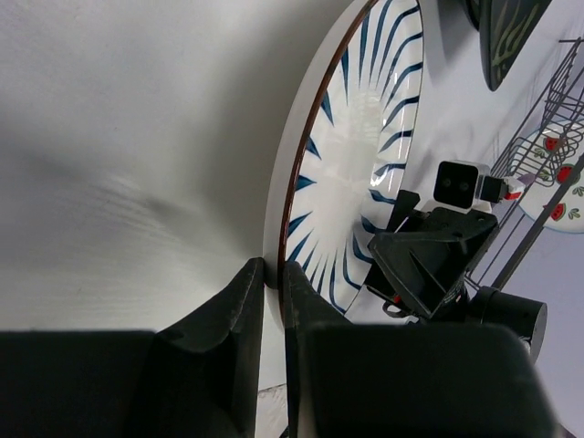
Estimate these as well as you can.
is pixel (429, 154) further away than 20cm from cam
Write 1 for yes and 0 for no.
1
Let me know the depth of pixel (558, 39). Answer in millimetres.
505mm
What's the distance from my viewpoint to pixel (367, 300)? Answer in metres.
0.445m
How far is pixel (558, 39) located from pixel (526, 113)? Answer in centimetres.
11.3cm
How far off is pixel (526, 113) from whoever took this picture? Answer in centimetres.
58.4cm
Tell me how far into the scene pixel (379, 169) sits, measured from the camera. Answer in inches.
10.0in
